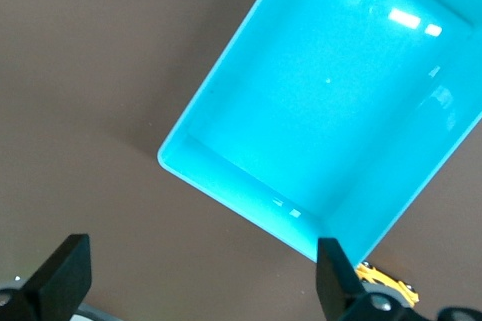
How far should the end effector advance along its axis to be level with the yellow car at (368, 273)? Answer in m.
0.310 m.
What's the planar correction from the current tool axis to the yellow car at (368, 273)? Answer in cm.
Right 19.0 cm, then down 19.6 cm.
